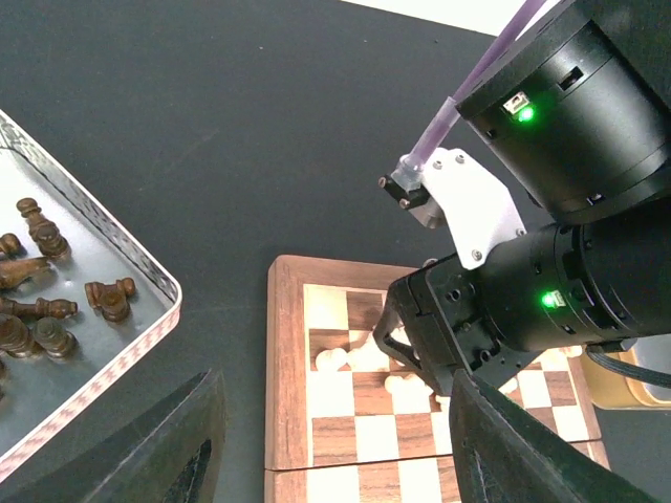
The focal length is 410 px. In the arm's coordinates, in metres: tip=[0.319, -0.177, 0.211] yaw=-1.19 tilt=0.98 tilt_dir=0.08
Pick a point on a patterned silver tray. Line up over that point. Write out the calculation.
Patterned silver tray: pixel (47, 392)
Going straight down, the gripper lands at: (213, 436)
Error right in the picture ≈ -0.097 m
Error up in the picture ≈ 0.021 m
Picture right, in the arm's axes = (cos(yaw), sin(yaw)) = (cos(-1.19), sin(-1.19)) = (0.372, -0.928)
Picture up, in the arm's axes = (-sin(yaw), cos(yaw)) = (0.928, 0.372)
Move = error right × picture right + error up × picture up = -0.097 × (0.372, -0.928) + 0.021 × (0.928, 0.372) = (-0.017, 0.098) m
Target = tip + move = (0.319, -0.177) + (-0.017, 0.098) = (0.302, -0.079) m
Distance to move = √((-0.017)² + 0.098²) = 0.099 m
Lined up before moving (within 0.02 m)? 0.099 ≥ 0.02, so no
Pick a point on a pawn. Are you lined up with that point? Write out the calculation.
Pawn: pixel (329, 361)
Going straight down, the gripper lands at: (213, 436)
Error right in the picture ≈ 0.063 m
Error up in the picture ≈ 0.047 m
Picture right, in the arm's axes = (cos(yaw), sin(yaw)) = (cos(-1.19), sin(-1.19)) = (0.372, -0.928)
Picture up, in the arm's axes = (-sin(yaw), cos(yaw)) = (0.928, 0.372)
Move = error right × picture right + error up × picture up = 0.063 × (0.372, -0.928) + 0.047 × (0.928, 0.372) = (0.067, -0.041) m
Target = tip + move = (0.319, -0.177) + (0.067, -0.041) = (0.386, -0.218) m
Distance to move = √(0.067² + (-0.041)²) = 0.079 m
Lined up (within 0.02 m)? 0.079 ≥ 0.02, so no
